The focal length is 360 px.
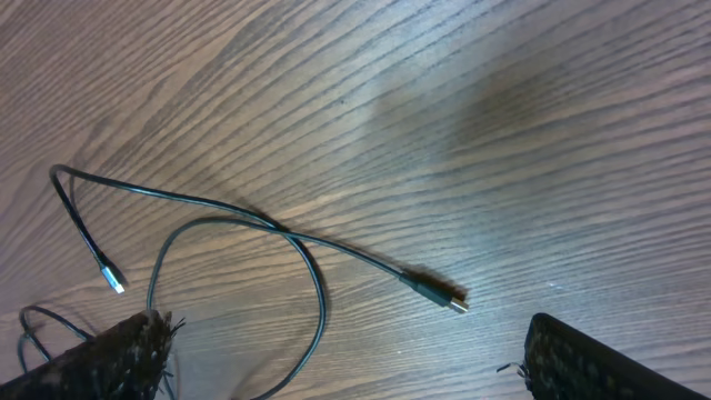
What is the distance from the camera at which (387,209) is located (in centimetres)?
24.2

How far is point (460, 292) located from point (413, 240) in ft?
0.166

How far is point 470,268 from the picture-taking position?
0.793 ft

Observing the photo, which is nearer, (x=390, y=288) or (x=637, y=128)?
(x=637, y=128)

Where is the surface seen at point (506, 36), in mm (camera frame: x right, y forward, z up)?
(80, 186, 84)

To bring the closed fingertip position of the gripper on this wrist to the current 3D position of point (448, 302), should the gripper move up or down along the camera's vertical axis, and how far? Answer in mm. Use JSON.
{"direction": "down", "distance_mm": 36}

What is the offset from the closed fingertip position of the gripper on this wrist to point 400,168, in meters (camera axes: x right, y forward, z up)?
(0.031, 0.134, 0.054)

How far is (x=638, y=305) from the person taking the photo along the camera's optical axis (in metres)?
0.219

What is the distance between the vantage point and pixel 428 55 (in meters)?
0.200

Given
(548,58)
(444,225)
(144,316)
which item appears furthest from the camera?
(444,225)

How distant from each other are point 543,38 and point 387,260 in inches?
6.46

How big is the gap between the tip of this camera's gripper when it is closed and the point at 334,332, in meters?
0.218

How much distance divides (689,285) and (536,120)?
13.3 centimetres

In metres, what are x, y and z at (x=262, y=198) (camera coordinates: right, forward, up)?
(-0.066, 0.267, 0.000)

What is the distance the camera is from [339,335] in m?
0.298

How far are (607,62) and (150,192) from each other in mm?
318

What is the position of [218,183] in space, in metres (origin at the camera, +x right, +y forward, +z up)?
(-0.102, 0.273, 0.011)

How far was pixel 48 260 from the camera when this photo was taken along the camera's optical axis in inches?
14.68

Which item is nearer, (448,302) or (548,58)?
(548,58)

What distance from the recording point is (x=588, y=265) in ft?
0.718

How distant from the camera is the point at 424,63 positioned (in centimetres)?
20.2

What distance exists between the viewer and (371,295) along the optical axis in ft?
0.895

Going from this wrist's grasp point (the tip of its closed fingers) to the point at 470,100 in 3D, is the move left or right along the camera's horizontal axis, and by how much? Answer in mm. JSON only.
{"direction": "right", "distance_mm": 67}

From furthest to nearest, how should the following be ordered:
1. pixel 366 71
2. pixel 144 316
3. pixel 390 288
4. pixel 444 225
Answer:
pixel 390 288, pixel 444 225, pixel 366 71, pixel 144 316

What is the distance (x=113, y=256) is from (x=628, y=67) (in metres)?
0.417

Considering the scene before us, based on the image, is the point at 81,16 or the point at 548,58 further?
the point at 81,16

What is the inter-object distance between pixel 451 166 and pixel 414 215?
4.1cm
